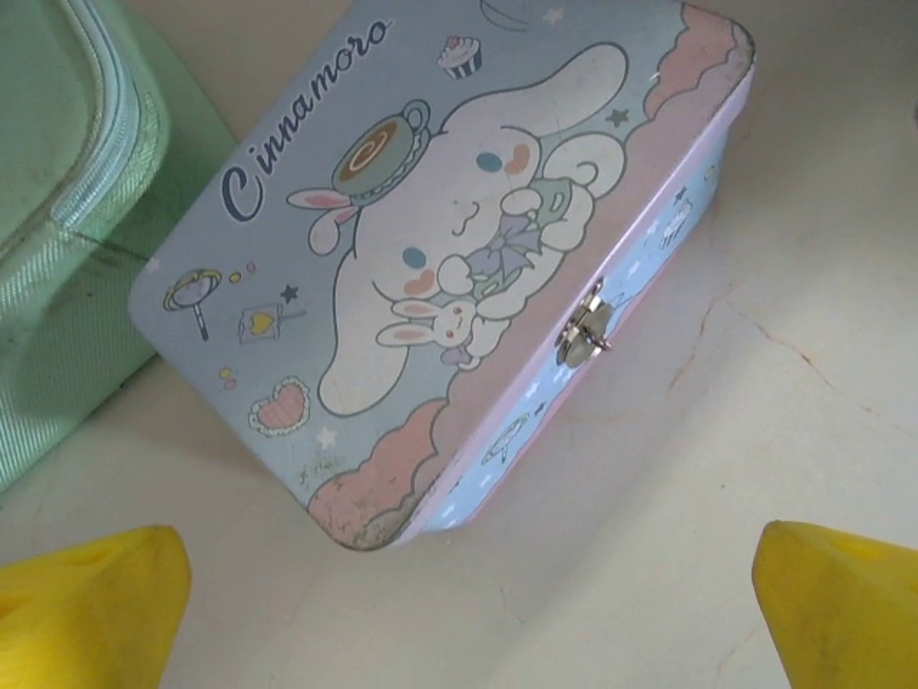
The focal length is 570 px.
* **planar TCP move to the mint-green zipped case seen at (58,216):** 0.14 m left, 0.03 m up.
* **fingertips to the mint-green zipped case seen at (58,216) along approach axis:** 0.13 m.
